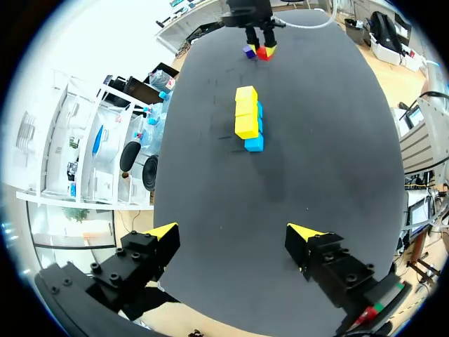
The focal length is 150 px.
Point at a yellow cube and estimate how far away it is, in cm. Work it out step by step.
Location: (247, 124)
Edges: (246, 114), (246, 138)
Size in pixels = 138 - 114 = 24 px
Real size ≈ 3.9 cm
Depth = focal length × real size / size in pixels = 150 × 3.9 / 24 = 24.4 cm
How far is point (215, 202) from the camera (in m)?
0.33
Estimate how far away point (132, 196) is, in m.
1.27
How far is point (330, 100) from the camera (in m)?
0.24
